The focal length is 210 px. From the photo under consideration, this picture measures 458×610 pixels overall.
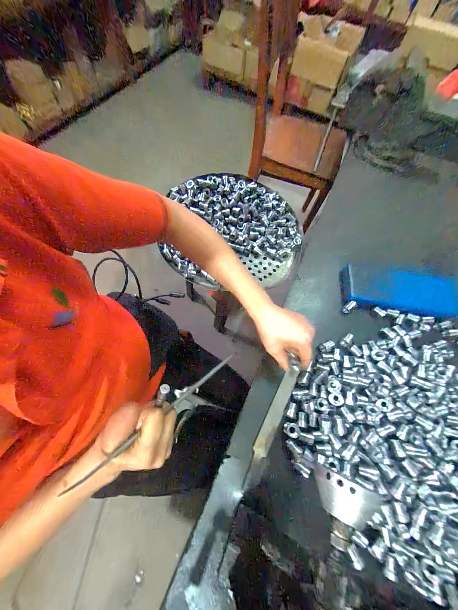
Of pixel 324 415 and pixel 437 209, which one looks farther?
pixel 437 209

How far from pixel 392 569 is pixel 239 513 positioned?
0.22 m

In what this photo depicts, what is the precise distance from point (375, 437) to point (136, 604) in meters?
1.01

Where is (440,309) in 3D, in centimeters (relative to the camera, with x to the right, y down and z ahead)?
(48.1, 1.0, 46.6)

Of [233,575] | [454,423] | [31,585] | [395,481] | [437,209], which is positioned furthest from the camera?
[31,585]

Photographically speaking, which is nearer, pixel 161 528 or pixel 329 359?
pixel 329 359

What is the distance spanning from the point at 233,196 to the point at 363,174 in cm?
30.5

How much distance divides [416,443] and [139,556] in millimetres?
1073

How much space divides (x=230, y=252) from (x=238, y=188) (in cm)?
35.0

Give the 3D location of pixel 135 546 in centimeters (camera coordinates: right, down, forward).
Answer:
(-36.8, 94.7, 80.2)

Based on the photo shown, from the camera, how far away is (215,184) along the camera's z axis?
1.885ft

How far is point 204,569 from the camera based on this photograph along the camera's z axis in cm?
27.7

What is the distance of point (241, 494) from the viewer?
12.27 inches

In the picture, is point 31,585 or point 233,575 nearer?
point 233,575

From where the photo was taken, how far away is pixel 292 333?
0.31m

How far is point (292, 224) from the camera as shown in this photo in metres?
0.56

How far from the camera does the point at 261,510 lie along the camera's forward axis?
0.30 m

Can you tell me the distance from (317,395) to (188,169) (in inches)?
24.94

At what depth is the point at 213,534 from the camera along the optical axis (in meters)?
0.29

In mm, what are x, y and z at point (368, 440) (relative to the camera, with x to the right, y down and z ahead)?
(216, 211, 319)

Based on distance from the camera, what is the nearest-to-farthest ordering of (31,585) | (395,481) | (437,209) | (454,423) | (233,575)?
(233,575)
(395,481)
(454,423)
(437,209)
(31,585)

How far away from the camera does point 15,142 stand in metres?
0.17

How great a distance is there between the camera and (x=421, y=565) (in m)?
0.28
